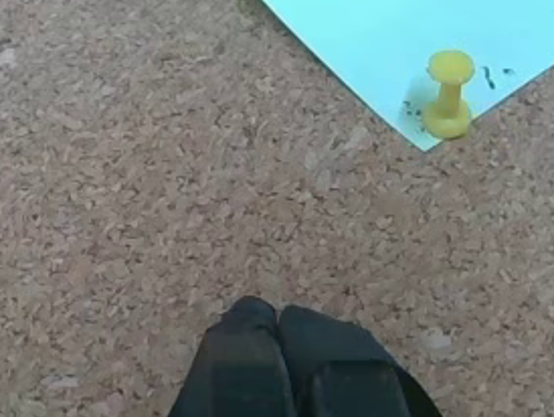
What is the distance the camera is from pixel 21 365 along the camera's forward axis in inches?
4.03

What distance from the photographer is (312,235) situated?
0.117 m

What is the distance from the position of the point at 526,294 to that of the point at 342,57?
5.1 centimetres

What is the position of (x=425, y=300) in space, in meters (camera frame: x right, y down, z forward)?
(0.020, 0.013, 0.112)

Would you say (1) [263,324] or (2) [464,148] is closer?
(1) [263,324]

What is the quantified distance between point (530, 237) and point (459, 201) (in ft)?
0.037

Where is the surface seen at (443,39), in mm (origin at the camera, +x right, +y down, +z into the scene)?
(28, -29, 143)

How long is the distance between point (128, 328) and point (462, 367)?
0.147 ft

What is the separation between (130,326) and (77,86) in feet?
0.153

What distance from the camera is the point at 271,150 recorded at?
0.127 m

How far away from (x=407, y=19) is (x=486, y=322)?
6.0 centimetres

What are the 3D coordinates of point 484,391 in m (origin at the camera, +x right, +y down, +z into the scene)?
(0.027, 0.024, 0.104)

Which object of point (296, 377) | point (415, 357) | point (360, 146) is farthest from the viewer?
point (360, 146)

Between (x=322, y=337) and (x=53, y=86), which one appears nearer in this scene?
(x=322, y=337)

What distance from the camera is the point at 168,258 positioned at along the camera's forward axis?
0.373 feet

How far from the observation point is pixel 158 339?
0.106 m

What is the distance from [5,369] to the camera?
0.334 feet

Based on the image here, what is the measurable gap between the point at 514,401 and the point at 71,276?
2.44 inches

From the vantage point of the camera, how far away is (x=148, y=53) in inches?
5.42

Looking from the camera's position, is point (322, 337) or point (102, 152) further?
point (102, 152)

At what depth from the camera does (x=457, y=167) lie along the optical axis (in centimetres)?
12.6

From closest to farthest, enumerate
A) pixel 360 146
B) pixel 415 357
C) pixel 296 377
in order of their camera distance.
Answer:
pixel 296 377 < pixel 415 357 < pixel 360 146

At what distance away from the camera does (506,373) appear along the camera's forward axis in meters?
0.106
